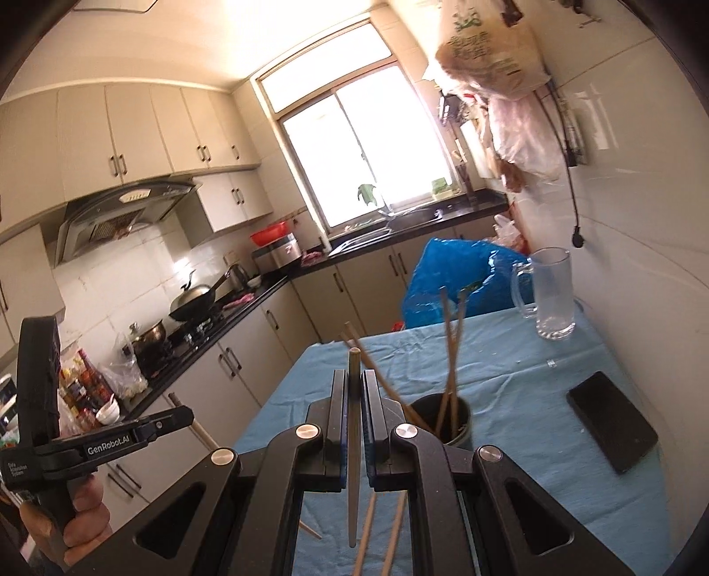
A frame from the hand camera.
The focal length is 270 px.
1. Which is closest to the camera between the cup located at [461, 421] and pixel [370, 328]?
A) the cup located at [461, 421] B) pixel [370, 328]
A) the cup located at [461, 421]
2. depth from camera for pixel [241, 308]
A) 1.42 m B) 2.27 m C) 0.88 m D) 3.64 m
A) 1.42 m
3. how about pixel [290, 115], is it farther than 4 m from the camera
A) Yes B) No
B) No
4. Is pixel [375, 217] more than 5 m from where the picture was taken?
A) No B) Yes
A) No
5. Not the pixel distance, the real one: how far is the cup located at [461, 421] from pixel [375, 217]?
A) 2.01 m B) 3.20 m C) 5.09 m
A) 2.01 m
